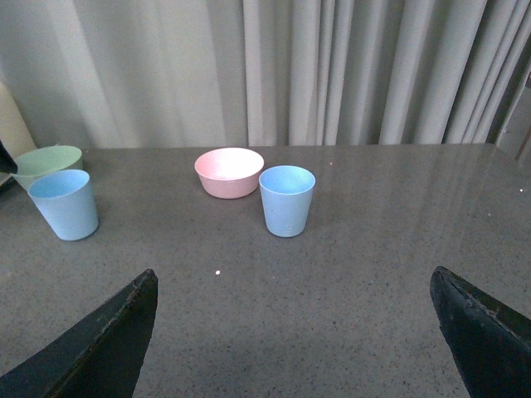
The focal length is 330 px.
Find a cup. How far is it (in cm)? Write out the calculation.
Position in the image: (286, 186)
Opposite edges: (287, 165), (287, 236)
Size in the image = 236 − 165 = 71 px
Actual size ≈ 10.5 cm
Distance = focal length × actual size / size in the image = 330 × 10.5 / 71 = 48.8 cm
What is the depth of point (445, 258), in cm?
44.0
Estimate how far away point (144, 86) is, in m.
0.690
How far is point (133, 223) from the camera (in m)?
0.509
